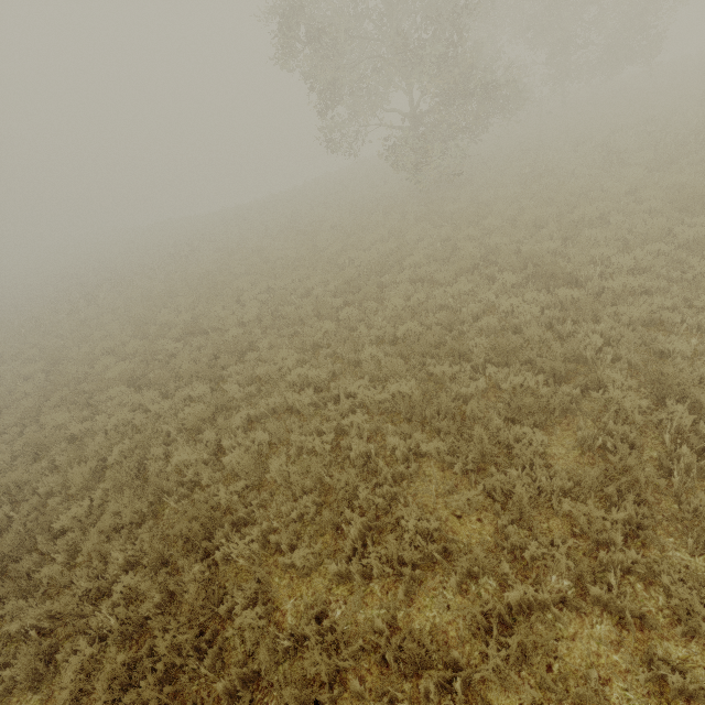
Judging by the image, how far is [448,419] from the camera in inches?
233

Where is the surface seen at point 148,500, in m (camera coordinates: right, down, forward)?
(-3.55, 2.57, 6.12)

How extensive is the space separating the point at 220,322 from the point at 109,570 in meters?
7.87

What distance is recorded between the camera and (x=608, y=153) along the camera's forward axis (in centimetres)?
1331

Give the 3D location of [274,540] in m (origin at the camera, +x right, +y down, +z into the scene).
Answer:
(-1.11, 2.68, 5.03)

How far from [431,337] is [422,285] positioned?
11.7ft

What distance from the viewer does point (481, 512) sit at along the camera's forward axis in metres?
4.69

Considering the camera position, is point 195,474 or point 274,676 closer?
point 274,676

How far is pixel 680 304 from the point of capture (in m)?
6.31

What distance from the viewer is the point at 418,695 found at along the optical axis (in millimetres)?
3459

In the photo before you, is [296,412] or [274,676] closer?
[274,676]

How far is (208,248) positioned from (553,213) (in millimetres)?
19283

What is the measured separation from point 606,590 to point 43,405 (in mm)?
13677

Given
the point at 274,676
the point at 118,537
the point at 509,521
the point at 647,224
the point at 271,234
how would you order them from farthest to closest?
the point at 271,234 > the point at 647,224 > the point at 118,537 > the point at 509,521 > the point at 274,676

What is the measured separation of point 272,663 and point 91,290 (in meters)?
24.0

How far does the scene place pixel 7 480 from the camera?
7.56 metres

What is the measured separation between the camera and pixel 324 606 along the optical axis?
13.4ft

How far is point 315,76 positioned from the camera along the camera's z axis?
14.7 meters

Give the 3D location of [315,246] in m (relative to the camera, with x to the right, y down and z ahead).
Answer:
(-1.73, -4.97, 16.48)

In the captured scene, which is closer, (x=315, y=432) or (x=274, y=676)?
(x=274, y=676)

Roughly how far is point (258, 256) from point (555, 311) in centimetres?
1364

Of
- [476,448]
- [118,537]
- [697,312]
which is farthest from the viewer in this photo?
[697,312]
